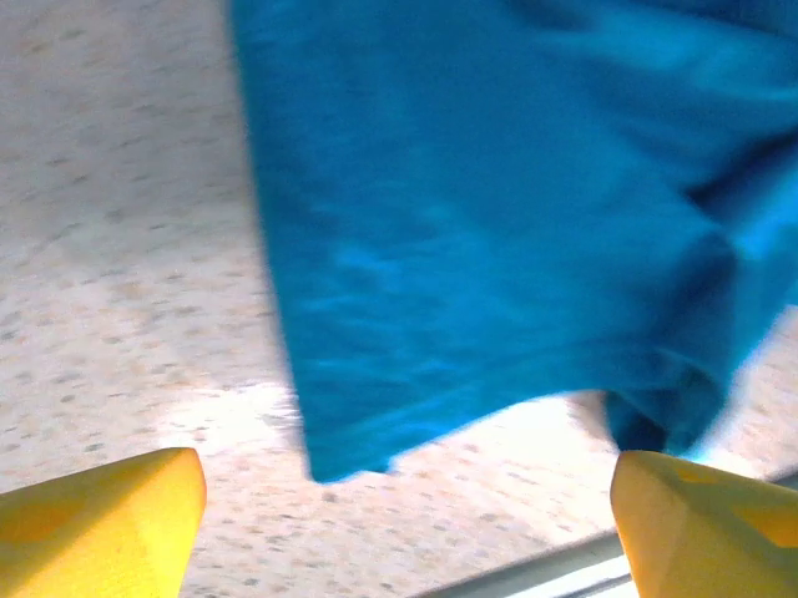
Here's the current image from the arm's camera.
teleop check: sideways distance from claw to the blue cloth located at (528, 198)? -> right 0.044 m
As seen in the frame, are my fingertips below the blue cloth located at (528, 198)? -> yes
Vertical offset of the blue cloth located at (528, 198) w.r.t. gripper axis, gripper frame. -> up 0.025 m
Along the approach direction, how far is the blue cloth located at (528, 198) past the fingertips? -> roughly 0.107 m
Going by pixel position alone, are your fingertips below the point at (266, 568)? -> no
